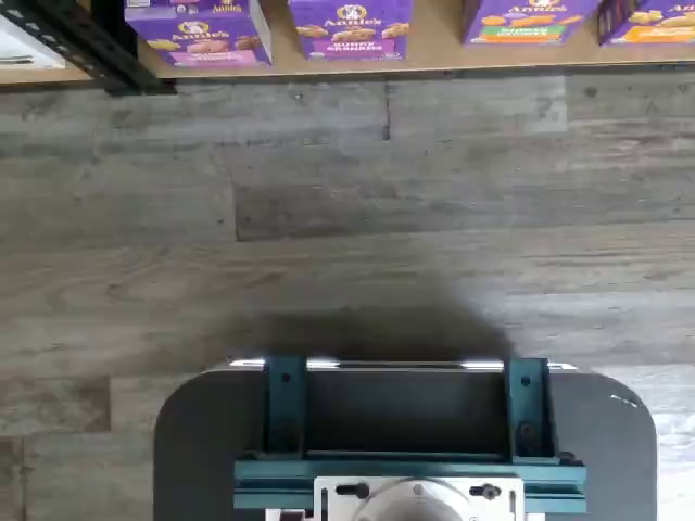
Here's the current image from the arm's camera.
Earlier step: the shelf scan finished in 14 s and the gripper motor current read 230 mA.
How far back from the lens is the spot at [644, 185]?
0.977 m.

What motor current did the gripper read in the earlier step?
The gripper motor current read 230 mA.

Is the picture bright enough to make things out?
Yes, the scene is lit well enough to see the main objects clearly.

Give the 3D distance separating the spot at [621, 242] and the purple box at [201, 33].
0.655 m.

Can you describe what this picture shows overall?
The view looks down on a grey wood-look floor, with a row of purple Annie's boxes on a tan shelf along the top. At the bottom is a dark, rounded piece of equipment with teal brackets and a white slotted plate mounted on it.

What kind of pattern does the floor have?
Grey wood-grain planks

